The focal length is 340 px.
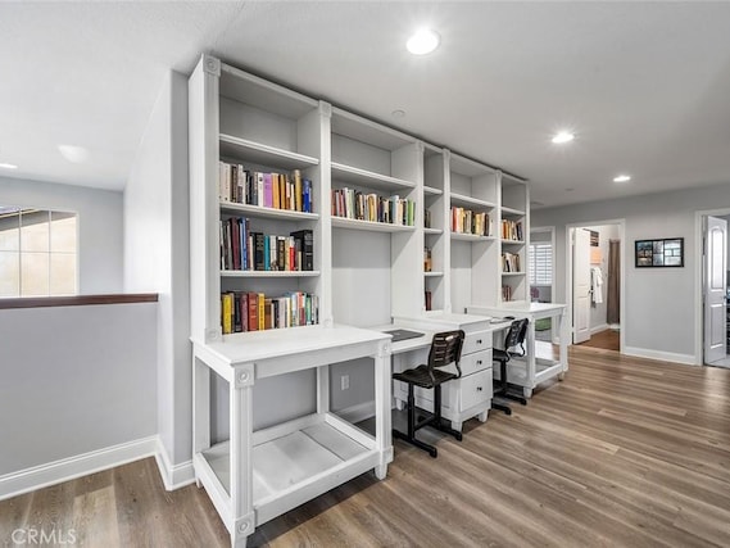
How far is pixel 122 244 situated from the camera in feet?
15.4

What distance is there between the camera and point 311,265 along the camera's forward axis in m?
2.38

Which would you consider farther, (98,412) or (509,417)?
(509,417)

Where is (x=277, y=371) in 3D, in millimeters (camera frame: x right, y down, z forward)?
(-436, 485, 1709)

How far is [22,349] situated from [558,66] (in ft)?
11.4

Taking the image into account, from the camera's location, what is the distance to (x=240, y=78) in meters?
2.02

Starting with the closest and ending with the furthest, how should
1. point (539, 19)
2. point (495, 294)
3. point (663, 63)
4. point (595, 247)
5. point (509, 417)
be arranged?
point (539, 19)
point (663, 63)
point (509, 417)
point (495, 294)
point (595, 247)

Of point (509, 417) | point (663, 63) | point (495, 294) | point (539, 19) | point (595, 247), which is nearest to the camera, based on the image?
point (539, 19)

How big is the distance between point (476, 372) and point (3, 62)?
12.0 feet

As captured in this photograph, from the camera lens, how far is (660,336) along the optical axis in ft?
16.5

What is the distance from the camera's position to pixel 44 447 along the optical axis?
200 cm

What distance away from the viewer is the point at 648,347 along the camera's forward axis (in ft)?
16.8

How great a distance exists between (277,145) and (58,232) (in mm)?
3830

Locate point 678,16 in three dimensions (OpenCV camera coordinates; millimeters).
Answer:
(1449, -1196, 1626)

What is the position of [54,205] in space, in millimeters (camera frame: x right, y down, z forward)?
(-3893, -852, 4251)

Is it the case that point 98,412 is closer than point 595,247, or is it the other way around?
point 98,412

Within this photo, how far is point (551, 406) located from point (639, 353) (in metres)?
3.02

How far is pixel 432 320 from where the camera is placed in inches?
115

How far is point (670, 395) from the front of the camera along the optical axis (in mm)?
3544

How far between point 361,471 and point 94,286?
4.56 meters

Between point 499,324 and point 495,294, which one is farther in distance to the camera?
point 495,294

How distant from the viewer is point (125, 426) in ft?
7.40

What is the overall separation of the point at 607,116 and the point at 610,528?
2.70m
